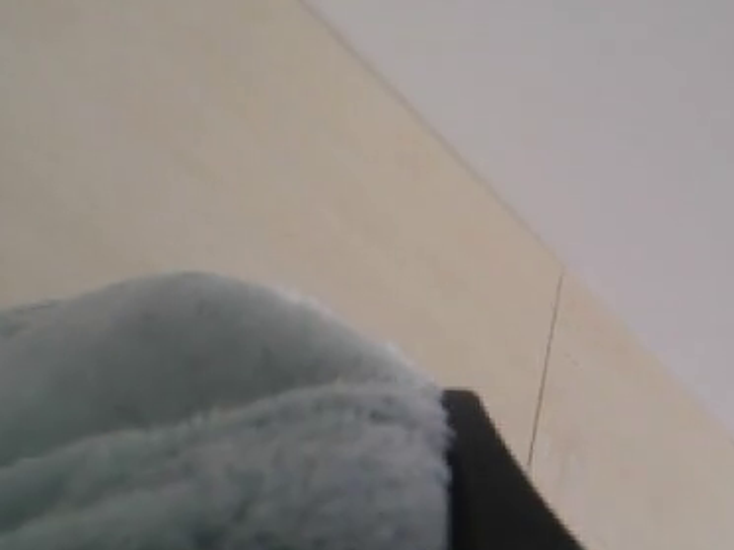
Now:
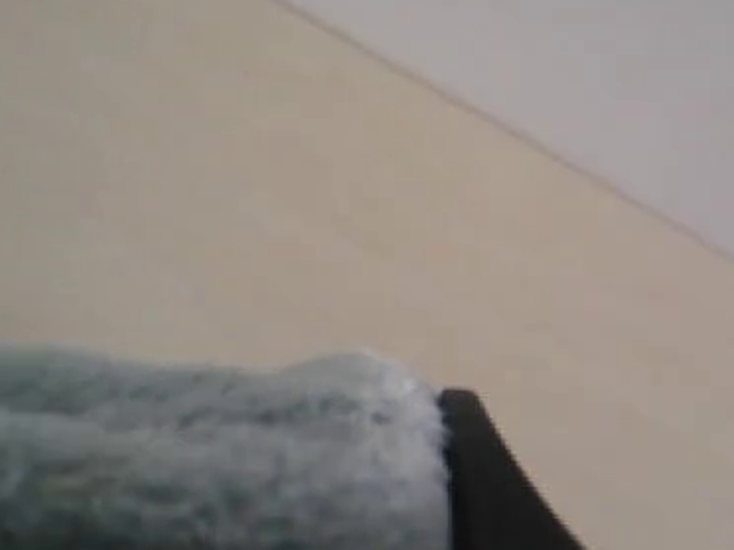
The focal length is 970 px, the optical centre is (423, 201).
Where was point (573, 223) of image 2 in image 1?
[422, 180]
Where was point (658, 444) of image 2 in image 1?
[446, 361]
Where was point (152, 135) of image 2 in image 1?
[108, 11]
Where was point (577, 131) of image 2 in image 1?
[442, 106]
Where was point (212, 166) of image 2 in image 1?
[149, 49]
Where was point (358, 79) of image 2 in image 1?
[278, 18]
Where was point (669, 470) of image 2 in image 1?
[451, 382]
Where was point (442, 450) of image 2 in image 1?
on the gripper
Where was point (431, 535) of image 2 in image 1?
on the gripper
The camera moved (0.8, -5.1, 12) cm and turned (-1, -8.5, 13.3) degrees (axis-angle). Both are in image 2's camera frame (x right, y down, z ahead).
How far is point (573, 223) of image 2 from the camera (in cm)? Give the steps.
In image 1: (422, 180)
Lens distortion: small
With the camera's turn undone = (422, 180) rotated by (1, 8.5, -13.3) degrees = (559, 147)
Parallax in y = 147 - 223 = -76 px
Pixels from centre = 147 - 201 = -54 px
Depth = (focal length * move down - pixels from centre * move ahead) / parallax = (970 * (-5.1) - (-54) * 12) / (-76) = (-4947 - (-648)) / (-76) = -4299 / (-76) = 56.6 cm
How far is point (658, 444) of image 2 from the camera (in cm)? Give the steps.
In image 1: (446, 361)
Lens distortion: small
With the camera's turn undone = (446, 361) rotated by (1, 8.5, -13.3) degrees = (625, 320)
Parallax in y = 320 - 444 = -124 px
Pixels from centre = 320 - 201 = 119 px
Depth = (focal length * move down - pixels from centre * move ahead) / parallax = (970 * (-5.1) - 119 * 12) / (-124) = (-4947 - 1428) / (-124) = -6375 / (-124) = 51.4 cm
